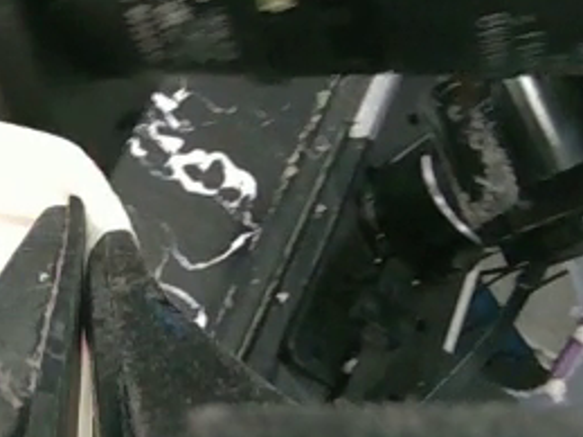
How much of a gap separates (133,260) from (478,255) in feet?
1.193

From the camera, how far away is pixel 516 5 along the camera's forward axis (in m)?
0.143

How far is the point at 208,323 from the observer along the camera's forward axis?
43.6cm

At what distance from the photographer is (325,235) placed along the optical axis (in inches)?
18.85

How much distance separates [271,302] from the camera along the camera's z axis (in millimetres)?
454

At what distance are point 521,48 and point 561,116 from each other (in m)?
0.227

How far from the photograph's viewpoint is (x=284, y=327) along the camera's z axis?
45.4 centimetres

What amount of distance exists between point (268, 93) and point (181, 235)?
3.68 inches

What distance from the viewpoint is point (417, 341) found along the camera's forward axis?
0.479m

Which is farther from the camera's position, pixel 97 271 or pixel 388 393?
pixel 388 393

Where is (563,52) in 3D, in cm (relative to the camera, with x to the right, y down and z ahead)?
(4.1, -2.6, 15.7)

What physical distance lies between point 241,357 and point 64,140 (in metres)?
0.286

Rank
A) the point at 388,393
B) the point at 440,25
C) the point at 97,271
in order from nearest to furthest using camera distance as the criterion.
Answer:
the point at 97,271
the point at 440,25
the point at 388,393

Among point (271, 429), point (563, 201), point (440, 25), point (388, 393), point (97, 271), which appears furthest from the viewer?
point (388, 393)

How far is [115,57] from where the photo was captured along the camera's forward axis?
0.170m

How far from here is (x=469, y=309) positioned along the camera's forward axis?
497 mm

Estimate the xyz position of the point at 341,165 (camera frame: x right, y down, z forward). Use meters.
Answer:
(0.023, -0.027, 0.498)

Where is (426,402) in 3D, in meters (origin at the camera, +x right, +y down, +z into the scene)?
(0.058, 0.082, 0.474)

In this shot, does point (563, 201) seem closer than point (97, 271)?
No

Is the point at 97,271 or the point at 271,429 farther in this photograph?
the point at 97,271

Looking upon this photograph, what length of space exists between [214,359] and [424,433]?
0.056 metres

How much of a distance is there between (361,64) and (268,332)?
293 millimetres

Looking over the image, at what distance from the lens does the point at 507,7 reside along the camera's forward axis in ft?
0.474
